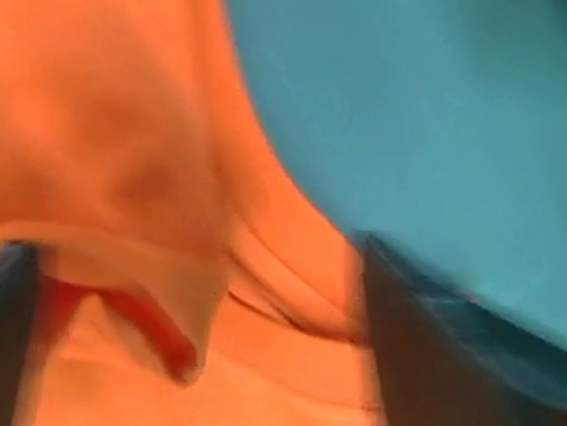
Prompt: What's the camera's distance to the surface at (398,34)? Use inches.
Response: Estimated at 7.7 in.

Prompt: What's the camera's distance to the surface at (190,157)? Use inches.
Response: Estimated at 7.2 in.

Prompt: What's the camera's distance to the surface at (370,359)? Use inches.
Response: Estimated at 5.3 in.

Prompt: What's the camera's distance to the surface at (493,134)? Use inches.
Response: Estimated at 8.2 in.

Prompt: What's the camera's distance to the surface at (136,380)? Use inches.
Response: Estimated at 7.5 in.

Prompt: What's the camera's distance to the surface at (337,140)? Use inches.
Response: Estimated at 7.8 in.

